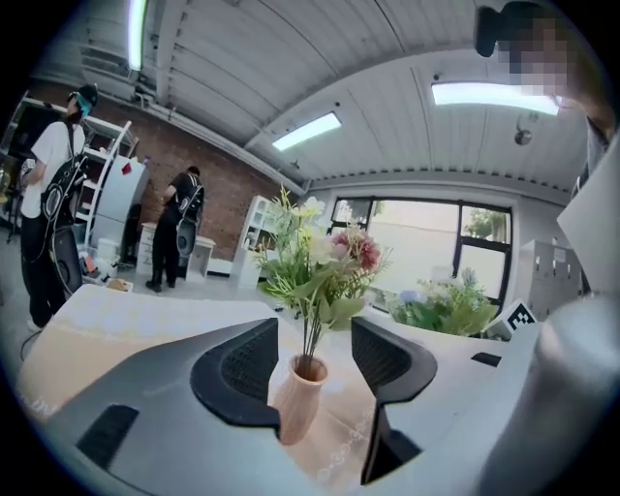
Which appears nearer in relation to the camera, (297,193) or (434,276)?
(434,276)

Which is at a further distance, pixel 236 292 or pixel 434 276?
pixel 236 292

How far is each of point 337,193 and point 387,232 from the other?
1467mm

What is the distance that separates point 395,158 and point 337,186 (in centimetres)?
141.3

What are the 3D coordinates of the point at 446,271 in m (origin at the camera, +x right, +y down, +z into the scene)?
(2.202, 0.395, 1.909)

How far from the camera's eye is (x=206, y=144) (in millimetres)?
2160

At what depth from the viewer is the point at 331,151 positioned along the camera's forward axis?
7.763 ft

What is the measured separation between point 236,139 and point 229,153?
1.162 feet

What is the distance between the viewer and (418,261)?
224.9cm

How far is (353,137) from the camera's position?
1.878m

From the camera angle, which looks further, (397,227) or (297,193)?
(297,193)

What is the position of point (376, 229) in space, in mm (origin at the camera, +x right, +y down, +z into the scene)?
(1309, -387, 2857)

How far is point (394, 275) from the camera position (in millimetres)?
2463

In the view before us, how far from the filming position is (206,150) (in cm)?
220.0

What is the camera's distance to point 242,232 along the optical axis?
10.135 feet

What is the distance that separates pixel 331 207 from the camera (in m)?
3.480

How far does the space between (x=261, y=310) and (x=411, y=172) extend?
2955mm

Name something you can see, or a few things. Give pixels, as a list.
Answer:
- ribbed peach vase (300,401)
